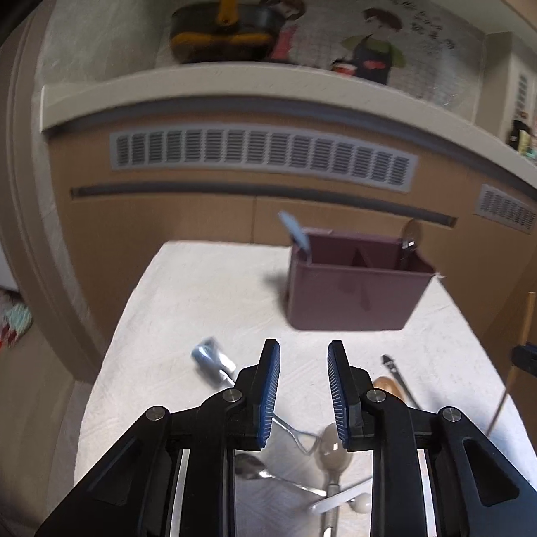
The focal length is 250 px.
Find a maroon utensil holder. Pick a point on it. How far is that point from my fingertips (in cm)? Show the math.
Where the fingertips would meet: pixel (301, 345), depth ≈ 13.1 cm
Maroon utensil holder: pixel (352, 286), depth ≈ 28.8 cm
Forward = object depth - fingertip depth = 28.8 - 13.1 = 15.7 cm
Right of the fingertips ≈ 5.8 cm
Down from the fingertips ≈ -2.7 cm
Distance = √(forward² + right² + down²) = √(15.7² + 5.8² + (-2.7)²) = 17.0 cm
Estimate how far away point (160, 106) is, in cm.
31.1
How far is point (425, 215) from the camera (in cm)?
49.1
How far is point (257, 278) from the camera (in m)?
0.403
